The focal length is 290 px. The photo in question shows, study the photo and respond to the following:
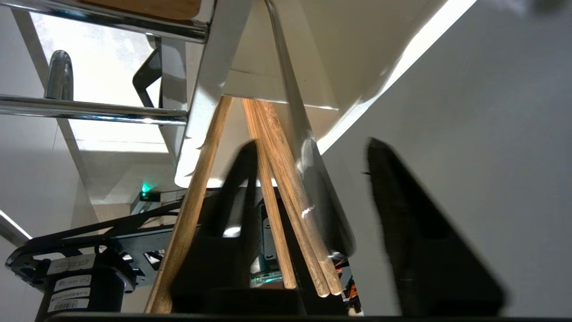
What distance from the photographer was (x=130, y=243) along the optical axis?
377 millimetres

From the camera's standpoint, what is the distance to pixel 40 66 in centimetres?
69.4

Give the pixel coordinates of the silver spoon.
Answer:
[309,170]

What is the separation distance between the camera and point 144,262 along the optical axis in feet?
1.36

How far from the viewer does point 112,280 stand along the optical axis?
38.0 cm

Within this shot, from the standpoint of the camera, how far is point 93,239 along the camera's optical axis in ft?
1.19

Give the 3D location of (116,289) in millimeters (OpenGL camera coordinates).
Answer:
(-227, -166, -385)

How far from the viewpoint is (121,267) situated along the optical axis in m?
0.40

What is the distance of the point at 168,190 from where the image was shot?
147.3 cm

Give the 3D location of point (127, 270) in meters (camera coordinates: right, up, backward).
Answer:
(-0.224, -0.148, -0.408)

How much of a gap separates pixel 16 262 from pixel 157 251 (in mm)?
164

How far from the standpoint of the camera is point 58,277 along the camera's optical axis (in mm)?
356
